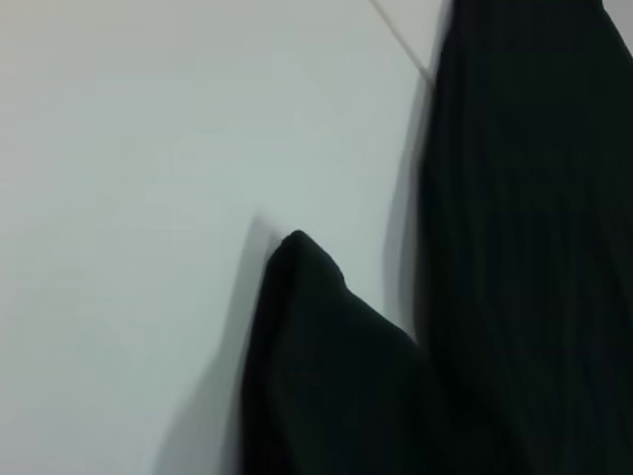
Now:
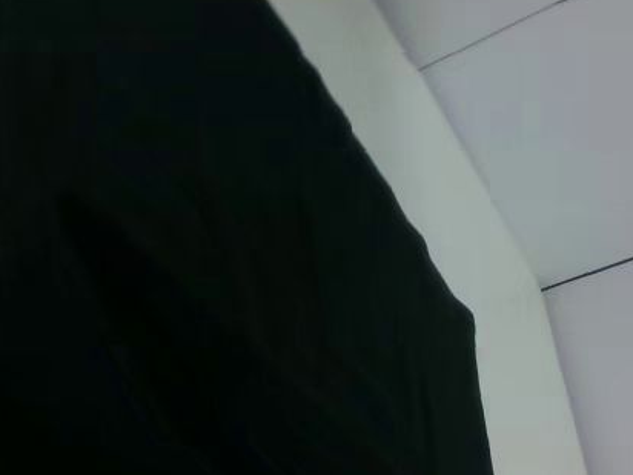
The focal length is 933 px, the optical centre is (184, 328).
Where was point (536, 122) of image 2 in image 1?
out of view
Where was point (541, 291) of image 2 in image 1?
out of view
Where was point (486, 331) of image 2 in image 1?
out of view
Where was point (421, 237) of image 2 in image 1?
out of view
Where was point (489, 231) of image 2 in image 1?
out of view
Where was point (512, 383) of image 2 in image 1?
out of view
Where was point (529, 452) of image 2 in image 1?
out of view
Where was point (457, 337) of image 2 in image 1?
out of view
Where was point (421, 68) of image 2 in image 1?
out of view
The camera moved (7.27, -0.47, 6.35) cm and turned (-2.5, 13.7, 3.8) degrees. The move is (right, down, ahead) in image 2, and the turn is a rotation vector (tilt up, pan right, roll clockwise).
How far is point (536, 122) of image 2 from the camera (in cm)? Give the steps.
In image 1: out of view, so can't triangulate
Estimated depth: about 97.3 cm
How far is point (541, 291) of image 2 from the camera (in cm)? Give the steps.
In image 1: out of view, so can't triangulate
Estimated depth: about 113.8 cm
